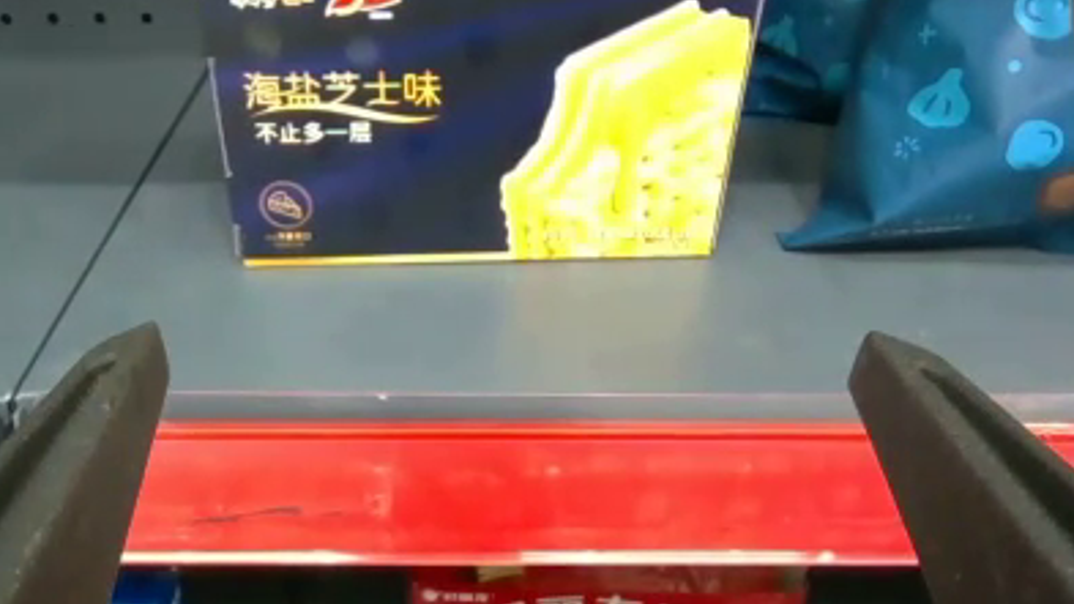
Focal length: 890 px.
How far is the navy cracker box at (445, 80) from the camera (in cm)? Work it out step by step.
Actual size ≈ 16.5 cm
Endpoints: (210, 84), (746, 76)
Apparent size = √((746 - 210)² + (84 - 76)²) = 536 px
Distance from the camera = focal length × actual size / apparent size = 890 × 16.5 / 536 = 27.4 cm
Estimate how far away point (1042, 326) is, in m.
0.276
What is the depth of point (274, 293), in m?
0.295
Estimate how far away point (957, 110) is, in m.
0.279
